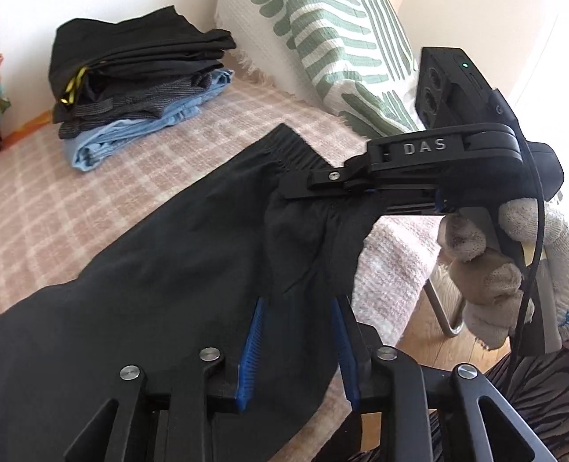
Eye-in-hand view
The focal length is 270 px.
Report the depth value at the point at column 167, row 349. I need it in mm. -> Around 149 millimeters
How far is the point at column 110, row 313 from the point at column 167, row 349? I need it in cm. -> Around 4.9 centimeters
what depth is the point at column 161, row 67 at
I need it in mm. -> Around 241 millimeters
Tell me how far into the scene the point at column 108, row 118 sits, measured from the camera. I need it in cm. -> Around 25.8 centimeters
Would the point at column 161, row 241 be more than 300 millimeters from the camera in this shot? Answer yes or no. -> No
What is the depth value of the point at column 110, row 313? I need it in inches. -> Around 6.0 inches
